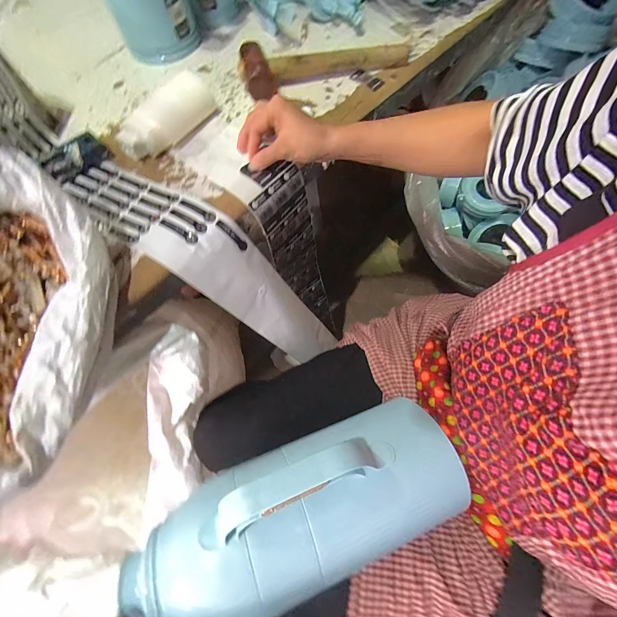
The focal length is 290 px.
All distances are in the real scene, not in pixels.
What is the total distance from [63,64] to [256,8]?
0.390 meters

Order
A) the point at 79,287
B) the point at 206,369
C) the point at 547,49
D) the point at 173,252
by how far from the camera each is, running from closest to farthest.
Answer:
1. the point at 79,287
2. the point at 173,252
3. the point at 206,369
4. the point at 547,49

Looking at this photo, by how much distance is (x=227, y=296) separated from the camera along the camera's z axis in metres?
0.410

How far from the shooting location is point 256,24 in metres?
0.563

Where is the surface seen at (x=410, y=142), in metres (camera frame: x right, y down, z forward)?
(0.129, -0.208, 0.359)

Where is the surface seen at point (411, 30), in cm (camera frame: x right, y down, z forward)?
(19.5, -52.5, 54.0)

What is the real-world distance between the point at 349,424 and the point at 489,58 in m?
0.934

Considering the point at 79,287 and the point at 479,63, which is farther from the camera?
the point at 479,63

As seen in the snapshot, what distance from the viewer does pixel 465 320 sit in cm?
33.2

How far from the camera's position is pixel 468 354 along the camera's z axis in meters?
0.291

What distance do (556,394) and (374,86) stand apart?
522mm

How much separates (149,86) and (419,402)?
26.21 inches

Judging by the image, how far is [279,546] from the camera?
9.50 inches

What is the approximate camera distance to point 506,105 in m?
0.319

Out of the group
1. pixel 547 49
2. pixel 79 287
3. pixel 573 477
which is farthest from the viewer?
pixel 547 49

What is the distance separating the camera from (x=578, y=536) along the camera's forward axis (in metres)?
0.196

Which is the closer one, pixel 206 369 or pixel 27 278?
pixel 27 278

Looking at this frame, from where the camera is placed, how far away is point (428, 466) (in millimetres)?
303

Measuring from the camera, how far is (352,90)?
1.517ft

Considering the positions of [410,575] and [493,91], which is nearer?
[410,575]

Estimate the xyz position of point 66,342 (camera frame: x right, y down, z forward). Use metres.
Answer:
(-0.235, 0.033, 0.277)

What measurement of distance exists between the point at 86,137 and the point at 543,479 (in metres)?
0.652

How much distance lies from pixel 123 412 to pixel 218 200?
40.9 cm
